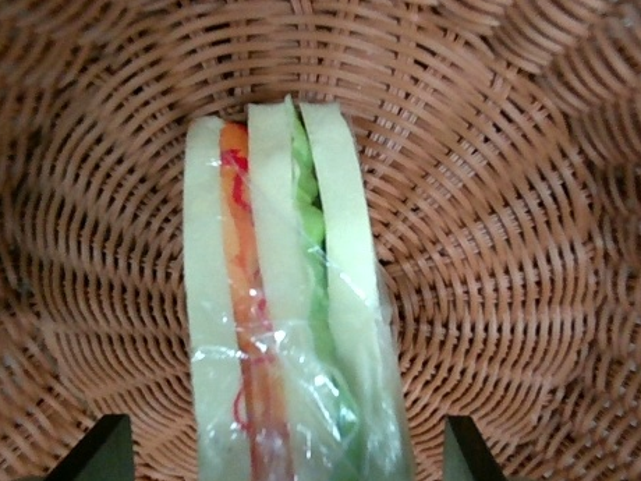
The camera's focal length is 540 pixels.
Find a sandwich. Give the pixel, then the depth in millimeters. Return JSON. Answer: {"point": [289, 368], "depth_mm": 129}
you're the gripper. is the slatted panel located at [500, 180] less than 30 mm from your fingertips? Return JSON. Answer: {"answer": null}
